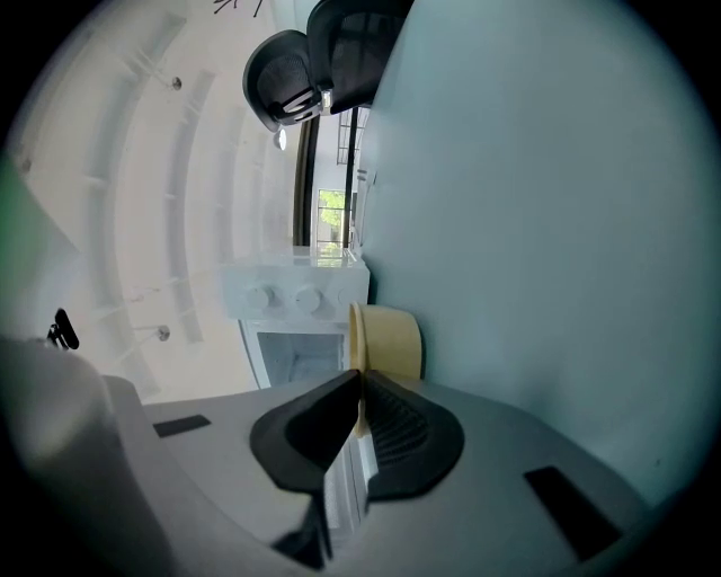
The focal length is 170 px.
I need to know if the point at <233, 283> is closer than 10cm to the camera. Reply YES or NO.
NO
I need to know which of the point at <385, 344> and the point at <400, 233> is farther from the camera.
point at <400, 233>
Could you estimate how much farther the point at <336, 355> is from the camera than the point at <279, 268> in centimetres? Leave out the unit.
42.6
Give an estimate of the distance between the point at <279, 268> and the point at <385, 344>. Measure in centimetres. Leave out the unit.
19.5
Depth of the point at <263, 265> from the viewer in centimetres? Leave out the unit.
23.3
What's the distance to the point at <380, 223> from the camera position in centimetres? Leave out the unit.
26.8
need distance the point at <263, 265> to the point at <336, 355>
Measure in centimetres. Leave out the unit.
53.0
